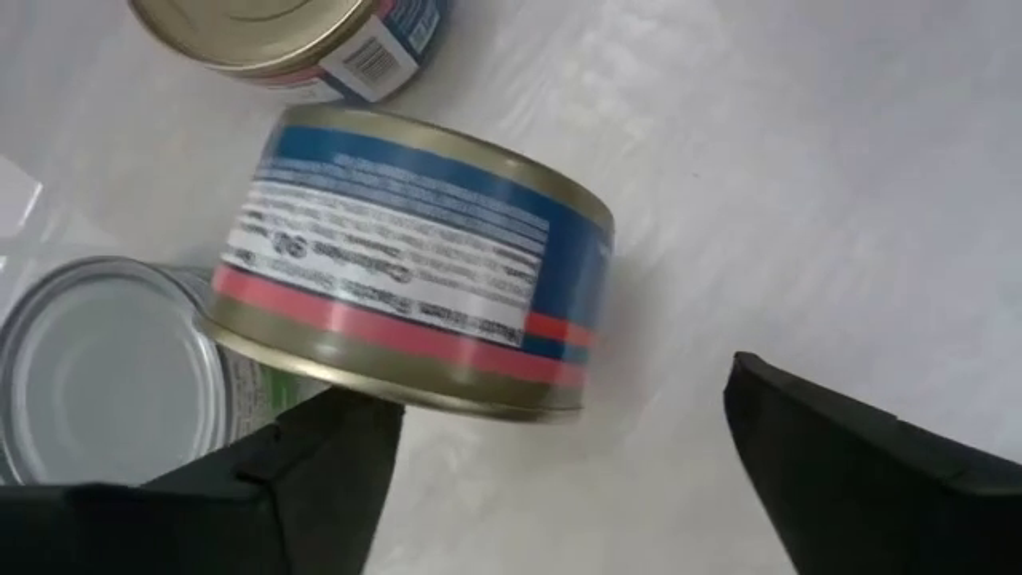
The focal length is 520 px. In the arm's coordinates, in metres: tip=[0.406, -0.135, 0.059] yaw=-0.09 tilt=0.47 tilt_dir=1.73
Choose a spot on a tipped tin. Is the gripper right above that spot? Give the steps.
Tipped tin: pixel (419, 264)
Going straight down, the gripper lands at: (563, 382)
Gap right in the picture ≈ -0.020 m
Gap up in the picture ≈ 0.019 m
Picture right, in the arm's axes = (cos(yaw), sin(yaw)) = (cos(-0.09), sin(-0.09)) = (0.996, -0.090)
Picture up, in the arm's axes = (-sin(yaw), cos(yaw)) = (0.090, 0.996)
Move = gap right × picture right + gap up × picture up = -0.020 × (0.996, -0.090) + 0.019 × (0.090, 0.996) = (-0.018, 0.021) m
Target = tip + move = (0.406, -0.135) + (-0.018, 0.021) = (0.388, -0.114) m
Distance to move = √((-0.018)² + 0.021²) = 0.028 m
Lined up (within 0.02 m)? 0.028 ≥ 0.02, so no
